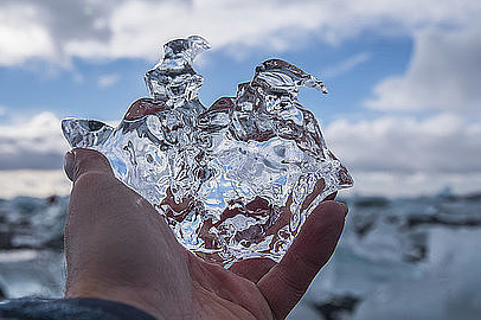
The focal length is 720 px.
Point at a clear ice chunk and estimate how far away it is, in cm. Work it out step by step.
Pixel: (220, 157)
Edges: (64, 119), (351, 185)
Size in the image = sqrt((351 - 64)**2 + (185 - 119)**2) = 294 px
Physical size ~ 14.5 cm
Distance = focal length * physical size / size in the image = 720 * 14.5 / 294 = 35.5 cm
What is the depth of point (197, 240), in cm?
35.3
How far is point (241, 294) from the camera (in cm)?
32.7
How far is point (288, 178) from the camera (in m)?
0.352
